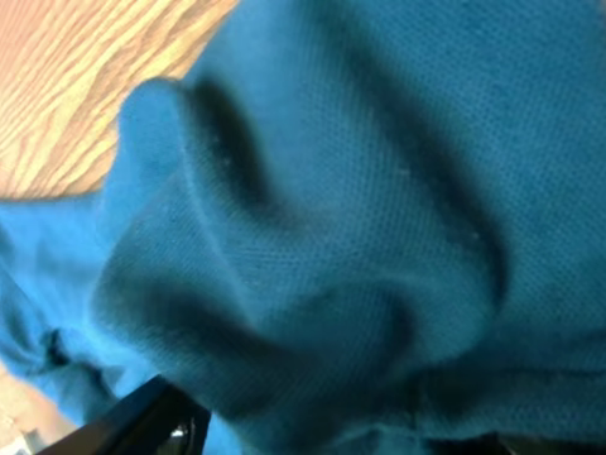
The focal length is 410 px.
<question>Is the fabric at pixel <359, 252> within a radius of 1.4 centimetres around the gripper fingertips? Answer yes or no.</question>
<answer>No.</answer>
